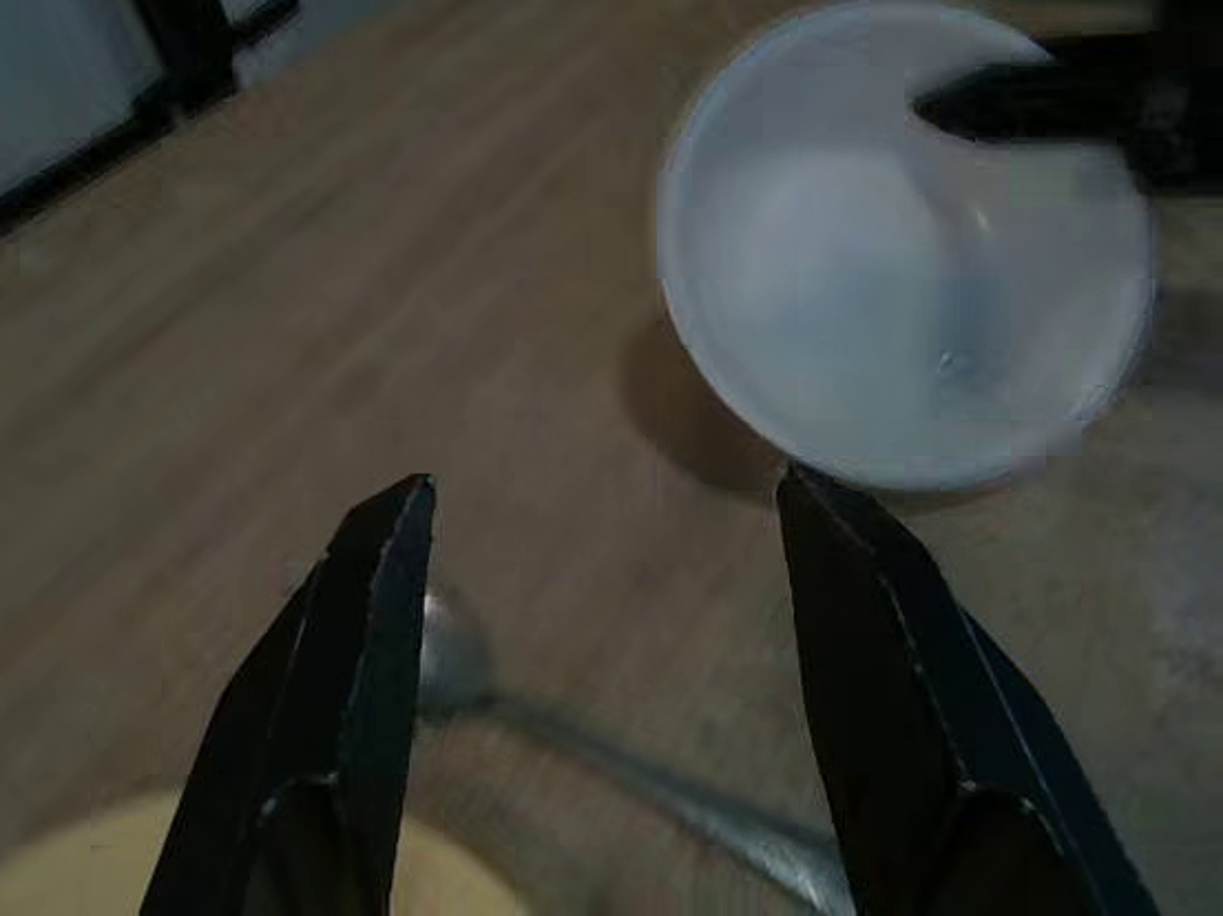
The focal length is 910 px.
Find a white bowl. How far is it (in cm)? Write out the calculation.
Pixel: (916, 306)
Opposite edges: (750, 48), (1050, 451)
Size in the image = sqrt((1050 - 750)**2 + (451 - 48)**2) = 502 px
Physical size ~ 14.7 cm
Distance = focal length * physical size / size in the image = 910 * 14.7 / 502 = 26.6 cm
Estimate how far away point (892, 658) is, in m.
0.077
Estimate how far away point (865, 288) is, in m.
0.295
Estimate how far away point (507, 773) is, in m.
0.226
